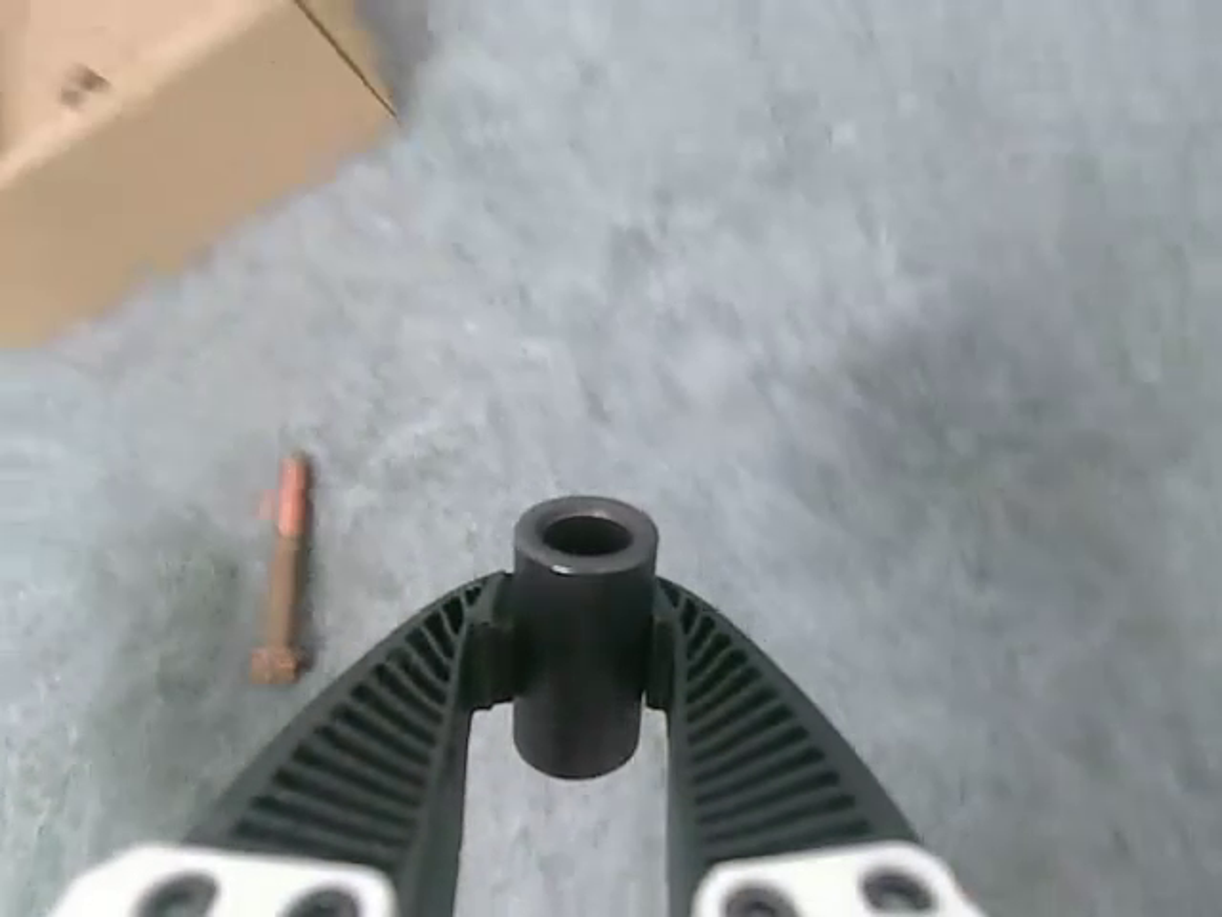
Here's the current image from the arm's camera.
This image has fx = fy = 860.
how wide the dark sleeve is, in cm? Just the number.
1.8
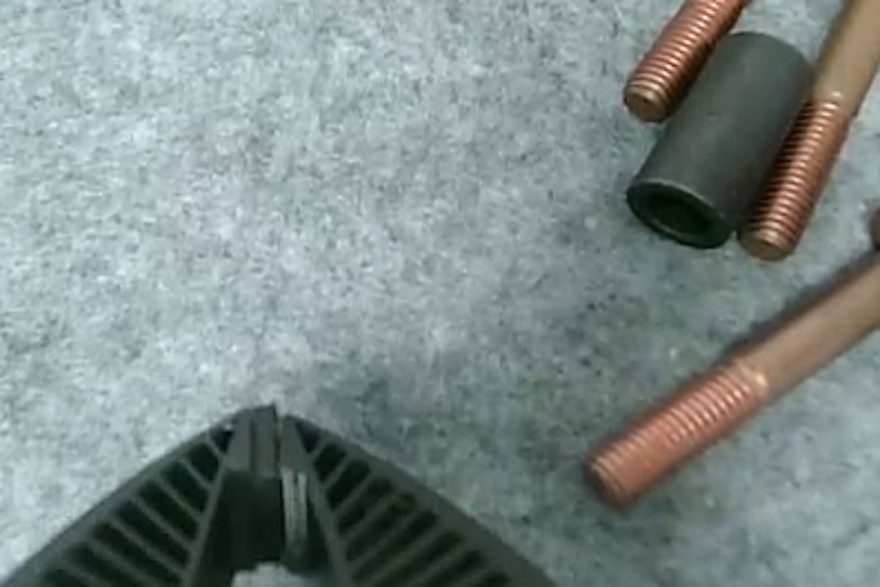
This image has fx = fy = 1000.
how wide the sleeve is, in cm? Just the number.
1.8
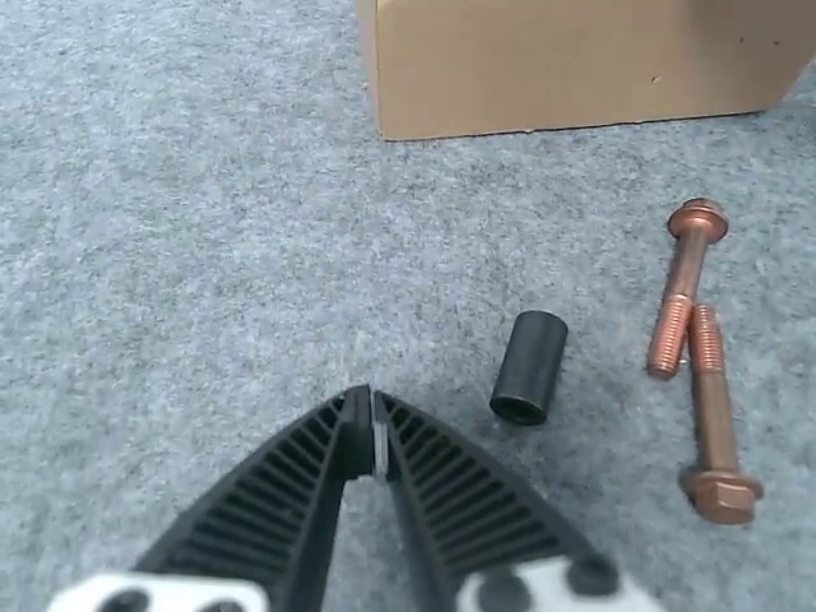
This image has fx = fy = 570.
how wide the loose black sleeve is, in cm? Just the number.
1.8
